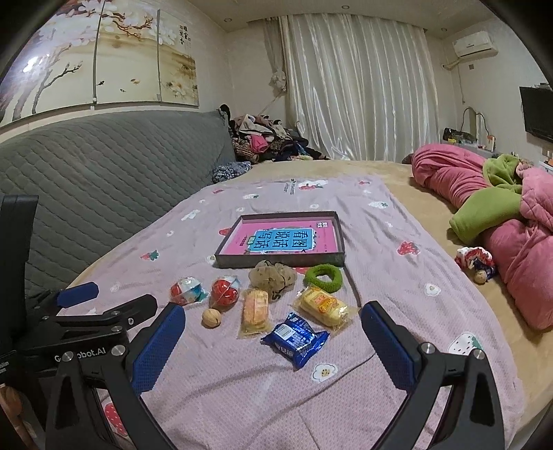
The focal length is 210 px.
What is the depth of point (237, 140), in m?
1.924
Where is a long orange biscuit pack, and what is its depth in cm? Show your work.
Pixel: (255, 311)
Edges: (241, 312), (269, 316)
Size in pixels = sqrt((269 - 241)^2 + (316 - 312)^2) = 28 px
True size: about 4.4 cm
Distance from the camera = focal length * true size / size in pixels = 210 * 4.4 / 28 = 33.0 cm
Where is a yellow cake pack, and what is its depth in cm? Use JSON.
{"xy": [323, 306], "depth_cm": 30.5}
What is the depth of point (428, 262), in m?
0.388
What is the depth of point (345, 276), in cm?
41.0
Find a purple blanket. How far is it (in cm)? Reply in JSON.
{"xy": [397, 277], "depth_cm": 36.7}
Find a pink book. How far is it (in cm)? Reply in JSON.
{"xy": [280, 239], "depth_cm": 57.4}
